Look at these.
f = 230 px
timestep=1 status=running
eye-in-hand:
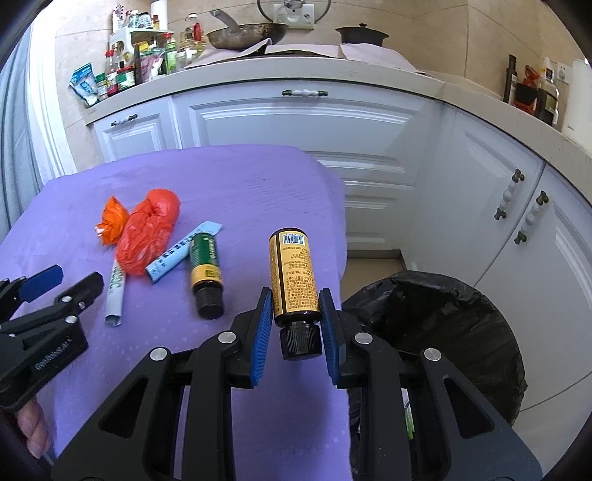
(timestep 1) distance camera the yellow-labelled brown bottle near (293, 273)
About 114 millimeters.
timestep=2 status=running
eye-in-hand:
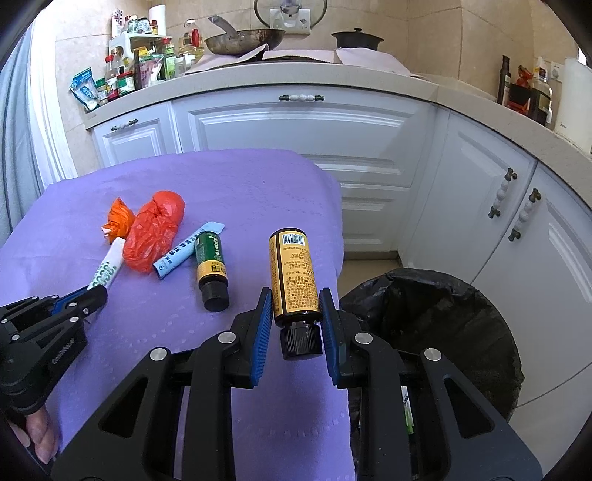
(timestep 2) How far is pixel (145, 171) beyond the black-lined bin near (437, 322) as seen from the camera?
About 86 millimeters.
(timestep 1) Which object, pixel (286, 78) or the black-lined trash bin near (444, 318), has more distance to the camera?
Pixel (286, 78).
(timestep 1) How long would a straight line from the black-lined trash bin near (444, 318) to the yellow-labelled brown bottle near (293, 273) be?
About 263 millimeters.
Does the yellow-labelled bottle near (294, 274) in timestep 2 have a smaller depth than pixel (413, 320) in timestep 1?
Yes.
